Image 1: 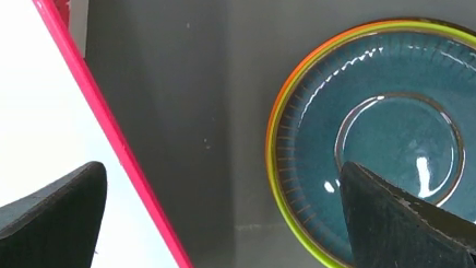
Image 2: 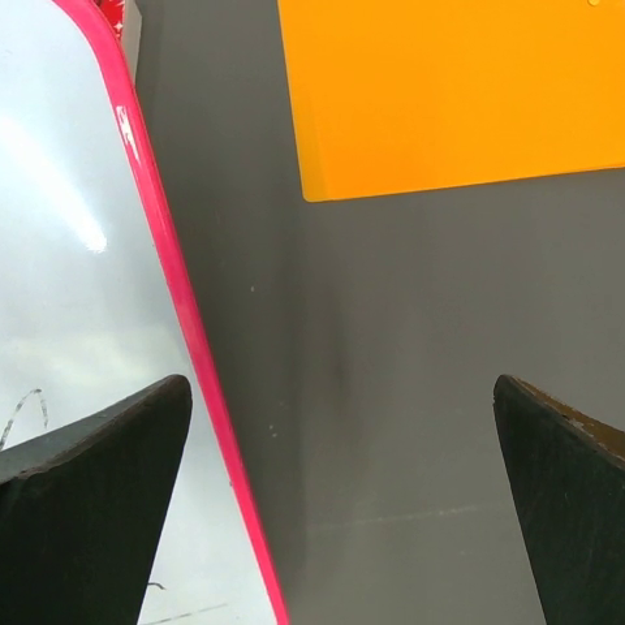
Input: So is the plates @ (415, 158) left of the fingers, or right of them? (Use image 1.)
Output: right
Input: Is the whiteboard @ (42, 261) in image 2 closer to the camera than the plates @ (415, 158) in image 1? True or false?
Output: True.
